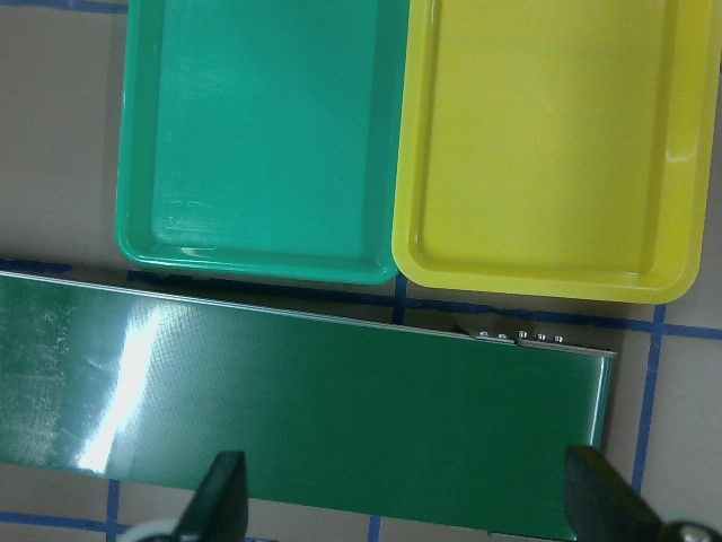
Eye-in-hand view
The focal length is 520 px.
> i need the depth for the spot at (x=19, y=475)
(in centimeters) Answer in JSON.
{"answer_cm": 48.8}
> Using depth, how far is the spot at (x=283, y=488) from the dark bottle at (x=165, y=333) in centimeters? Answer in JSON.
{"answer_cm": null}
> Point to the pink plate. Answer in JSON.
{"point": null}
